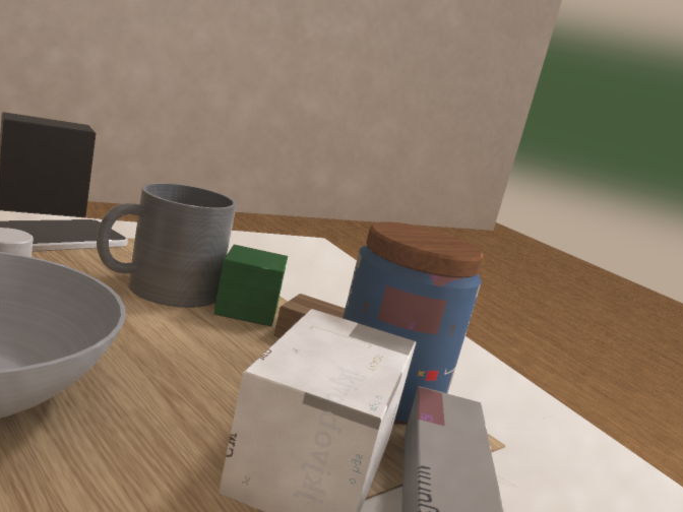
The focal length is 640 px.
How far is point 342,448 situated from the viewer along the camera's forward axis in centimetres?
31.4

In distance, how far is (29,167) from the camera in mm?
2399

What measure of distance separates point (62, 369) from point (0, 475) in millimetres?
58

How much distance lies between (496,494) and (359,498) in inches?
2.84

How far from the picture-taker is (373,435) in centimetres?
30.8

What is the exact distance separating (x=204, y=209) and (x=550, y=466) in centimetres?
33.5

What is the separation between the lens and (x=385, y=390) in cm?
33.5

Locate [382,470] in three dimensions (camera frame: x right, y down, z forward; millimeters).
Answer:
(25, 132, 395)

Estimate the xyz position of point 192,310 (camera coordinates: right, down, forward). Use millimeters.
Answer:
(-132, 48, 566)

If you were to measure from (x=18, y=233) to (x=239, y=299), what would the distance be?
7.25 inches

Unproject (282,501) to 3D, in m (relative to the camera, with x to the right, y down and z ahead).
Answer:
(-0.031, 0.126, 0.329)

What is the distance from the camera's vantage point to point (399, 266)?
1.403 feet

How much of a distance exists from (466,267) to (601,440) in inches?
7.85

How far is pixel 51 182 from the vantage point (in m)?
2.45

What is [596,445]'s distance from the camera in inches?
19.65

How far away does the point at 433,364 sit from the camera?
1.446ft

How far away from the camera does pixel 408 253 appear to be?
423mm

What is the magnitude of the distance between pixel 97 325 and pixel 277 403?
0.531ft
